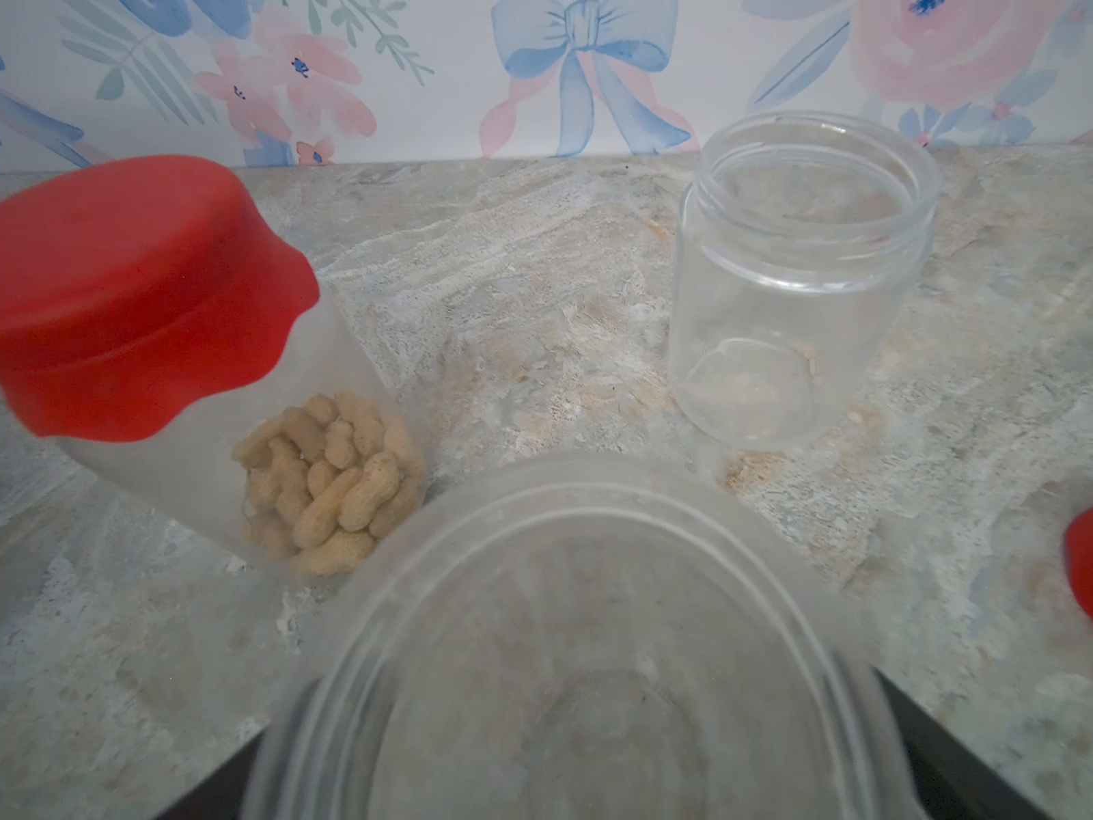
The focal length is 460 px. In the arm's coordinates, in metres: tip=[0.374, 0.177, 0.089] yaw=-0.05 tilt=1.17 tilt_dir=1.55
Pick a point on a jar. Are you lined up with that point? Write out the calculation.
Jar: pixel (764, 223)
Spot straight below the gripper: (626, 731)
Gap right in the picture ≈ 0.047 m
Gap up in the picture ≈ 0.107 m
Picture right, in the arm's axes = (cos(yaw), sin(yaw)) = (cos(-0.05), sin(-0.05)) = (0.999, -0.050)
Picture up, in the arm's axes = (-sin(yaw), cos(yaw)) = (0.050, 0.999)
Move = gap right · picture right + gap up · picture up = 0.047 · (0.999, -0.050) + 0.107 · (0.050, 0.999) = (0.052, 0.105) m
Target = tip + move = (0.374, 0.177) + (0.052, 0.105) = (0.426, 0.282) m
Distance to move = √(0.052² + 0.105²) = 0.117 m
Lined up (within 0.02 m)? 0.117 ≥ 0.02, so no
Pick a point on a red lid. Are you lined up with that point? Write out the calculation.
Red lid: pixel (145, 285)
Spot straight below the gripper: (626, 731)
Gap right in the picture ≈ -0.095 m
Gap up in the picture ≈ 0.055 m
Picture right, in the arm's axes = (cos(yaw), sin(yaw)) = (cos(-0.05), sin(-0.05)) = (0.999, -0.050)
Picture up, in the arm's axes = (-sin(yaw), cos(yaw)) = (0.050, 0.999)
Move = gap right · picture right + gap up · picture up = -0.095 · (0.999, -0.050) + 0.055 · (0.050, 0.999) = (-0.092, 0.060) m
Target = tip + move = (0.374, 0.177) + (-0.092, 0.060) = (0.282, 0.237) m
Distance to move = √((-0.092)² + 0.060²) = 0.110 m
Lined up (within 0.02 m)? 0.110 ≥ 0.02, so no
